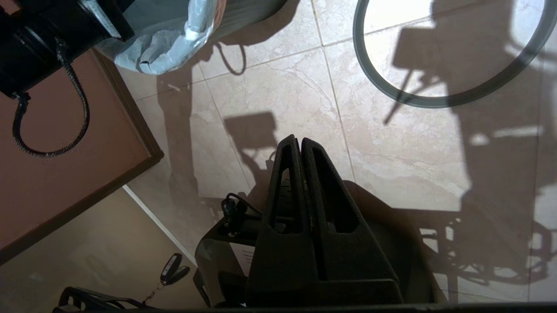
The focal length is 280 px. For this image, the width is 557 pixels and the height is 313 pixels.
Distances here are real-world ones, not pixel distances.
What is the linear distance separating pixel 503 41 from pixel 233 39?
0.461 metres

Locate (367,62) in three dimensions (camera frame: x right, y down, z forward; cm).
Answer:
(15.5, -16.6, 48.8)

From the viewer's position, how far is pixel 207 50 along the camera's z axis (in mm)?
630

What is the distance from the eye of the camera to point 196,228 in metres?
1.047

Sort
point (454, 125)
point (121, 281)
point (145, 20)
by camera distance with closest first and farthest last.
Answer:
point (145, 20)
point (454, 125)
point (121, 281)

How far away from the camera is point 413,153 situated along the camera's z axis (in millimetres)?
531

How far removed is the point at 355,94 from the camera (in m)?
0.526

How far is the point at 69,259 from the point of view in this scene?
3.103ft

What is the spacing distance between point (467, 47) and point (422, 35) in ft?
0.213

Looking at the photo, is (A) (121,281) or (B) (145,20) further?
(A) (121,281)

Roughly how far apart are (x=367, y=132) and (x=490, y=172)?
220 millimetres

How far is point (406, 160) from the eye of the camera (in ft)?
1.783

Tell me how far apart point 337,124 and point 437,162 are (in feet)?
0.649

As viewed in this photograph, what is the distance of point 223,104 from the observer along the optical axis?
2.252ft

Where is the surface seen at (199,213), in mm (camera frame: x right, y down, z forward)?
(-276, 196, 988)

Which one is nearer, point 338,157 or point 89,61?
point 338,157

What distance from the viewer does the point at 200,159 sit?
83.4cm
